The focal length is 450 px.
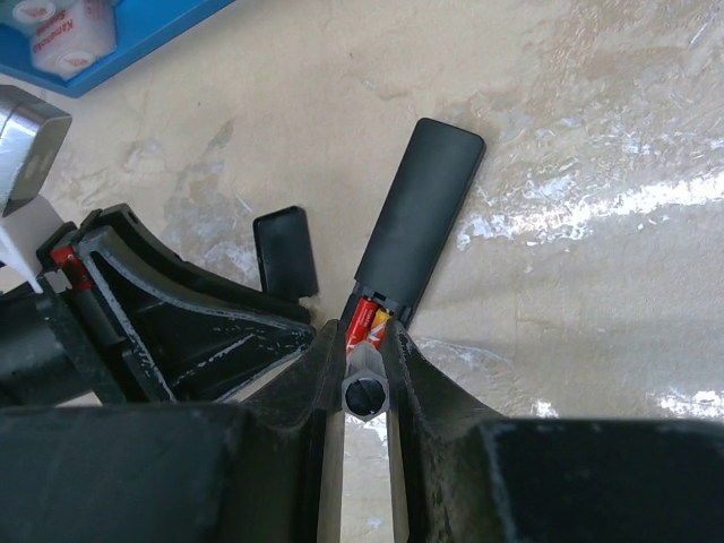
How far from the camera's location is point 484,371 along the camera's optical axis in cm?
22.8

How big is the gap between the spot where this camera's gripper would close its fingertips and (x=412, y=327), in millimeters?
101

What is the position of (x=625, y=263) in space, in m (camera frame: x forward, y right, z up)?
(0.200, 0.115, 0.007)

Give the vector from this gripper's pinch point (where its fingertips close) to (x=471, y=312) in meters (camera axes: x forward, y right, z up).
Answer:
(0.082, 0.053, 0.000)

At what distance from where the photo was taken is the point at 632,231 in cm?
19.9

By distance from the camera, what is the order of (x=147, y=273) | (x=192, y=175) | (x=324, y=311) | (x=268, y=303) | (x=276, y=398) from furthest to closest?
(x=192, y=175)
(x=324, y=311)
(x=268, y=303)
(x=147, y=273)
(x=276, y=398)

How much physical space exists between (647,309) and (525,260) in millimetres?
57

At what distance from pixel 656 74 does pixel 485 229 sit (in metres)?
0.100

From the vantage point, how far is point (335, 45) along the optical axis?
0.885 ft

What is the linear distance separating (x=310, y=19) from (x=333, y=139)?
81 mm

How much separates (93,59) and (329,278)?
10.72 inches

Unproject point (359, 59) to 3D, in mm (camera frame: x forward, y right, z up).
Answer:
(262, -7, 130)

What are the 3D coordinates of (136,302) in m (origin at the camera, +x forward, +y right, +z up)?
(0.197, -0.105, -0.011)

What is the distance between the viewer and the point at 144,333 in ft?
0.661

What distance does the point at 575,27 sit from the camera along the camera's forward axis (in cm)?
21.0

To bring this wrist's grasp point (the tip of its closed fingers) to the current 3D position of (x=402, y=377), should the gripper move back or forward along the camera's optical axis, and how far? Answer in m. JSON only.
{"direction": "back", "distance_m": 0.051}

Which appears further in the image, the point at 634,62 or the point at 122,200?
the point at 122,200

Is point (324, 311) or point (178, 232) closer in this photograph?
point (324, 311)

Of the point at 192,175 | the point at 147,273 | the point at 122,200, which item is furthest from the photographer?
the point at 122,200

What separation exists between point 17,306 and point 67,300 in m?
0.035

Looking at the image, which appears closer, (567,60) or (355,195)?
(567,60)

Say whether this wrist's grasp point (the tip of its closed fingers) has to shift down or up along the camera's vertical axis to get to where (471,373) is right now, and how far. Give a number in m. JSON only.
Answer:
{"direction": "down", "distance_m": 0.032}

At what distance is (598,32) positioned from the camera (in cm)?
20.5

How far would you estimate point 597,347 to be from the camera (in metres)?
0.205

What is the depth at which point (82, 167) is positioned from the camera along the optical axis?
0.387m

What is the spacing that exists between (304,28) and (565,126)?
174 millimetres

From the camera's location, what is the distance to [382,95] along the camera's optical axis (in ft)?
0.838
